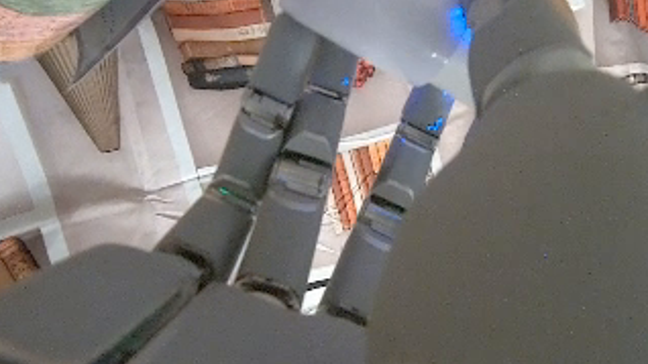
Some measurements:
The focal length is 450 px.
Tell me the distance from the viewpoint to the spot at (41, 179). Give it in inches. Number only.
21.0
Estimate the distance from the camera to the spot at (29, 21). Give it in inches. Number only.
9.8
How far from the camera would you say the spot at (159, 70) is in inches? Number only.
22.1
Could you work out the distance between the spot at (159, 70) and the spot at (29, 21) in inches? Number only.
12.5
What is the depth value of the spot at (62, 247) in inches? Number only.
20.4
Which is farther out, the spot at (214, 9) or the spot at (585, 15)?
spot at (585, 15)
